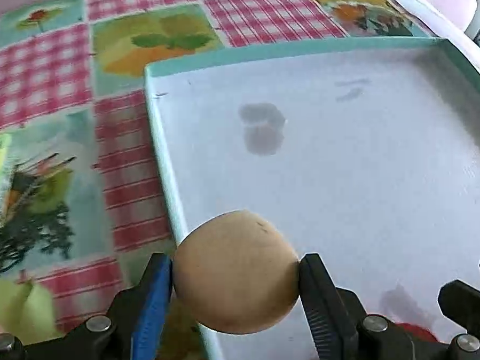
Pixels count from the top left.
Query: Could you estimate the x, y, z coordinates of the beige egg-shaped sponge relative to the camera? I'd like them in centimeters, and the axes are x right, y down, z forward.
Result: 0.1, 3.1, 11.4
